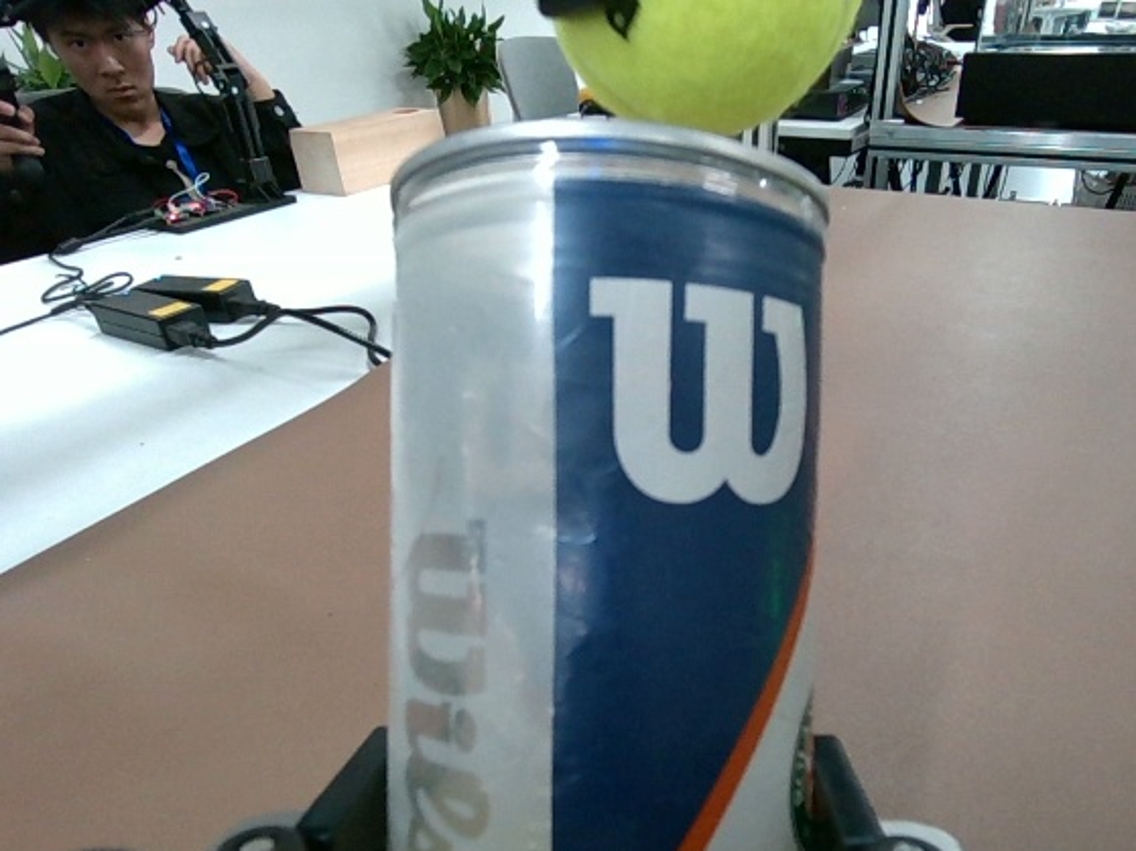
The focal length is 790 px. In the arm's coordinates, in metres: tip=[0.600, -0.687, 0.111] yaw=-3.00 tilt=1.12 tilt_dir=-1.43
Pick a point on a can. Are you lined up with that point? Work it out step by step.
Can: pixel (606, 354)
Going straight down, the gripper lands at: (607, 793)
Offset right in the image ≈ 0.007 m
Offset up in the image ≈ -0.013 m (measured in the arm's xy plane; from this camera angle, the point appears above the landing spot)
Image right, in the arm's axes = (cos(yaw), sin(yaw)) = (cos(-3.00), sin(-3.00)) = (-0.990, -0.141)
Image up, in the arm's axes = (-sin(yaw), cos(yaw)) = (0.141, -0.990)
Move = offset right × image right + offset up × image up = 0.007 × (-0.990, -0.141) + (-0.013) × (0.141, -0.990) = (-0.009, 0.012) m
New position = tip + move = (0.600, -0.687) + (-0.009, 0.012) = (0.591, -0.675) m
Distance to move = √((-0.009)² + 0.012²) = 0.015 m
Lined up (within 0.02 m)? 0.015 < 0.02, so yes
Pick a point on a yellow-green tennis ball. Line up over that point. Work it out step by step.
Yellow-green tennis ball: pixel (720, 66)
Going straight down, the gripper lands at: (607, 793)
Offset right in the image ≈ 0.026 m
Offset up in the image ≈ 0.058 m
Image right, in the arm's axes = (cos(yaw), sin(yaw)) = (cos(-3.00), sin(-3.00)) = (-0.990, -0.141)
Image up, in the arm's axes = (-sin(yaw), cos(yaw)) = (0.141, -0.990)
Move = offset right × image right + offset up × image up = 0.026 × (-0.990, -0.141) + 0.058 × (0.141, -0.990) = (-0.018, -0.061) m
New position = tip + move = (0.600, -0.687) + (-0.018, -0.061) = (0.582, -0.748) m
Distance to move = √((-0.018)² + (-0.061)²) = 0.064 m
Lined up before moving (within 0.02 m)? 0.064 ≥ 0.02, so no
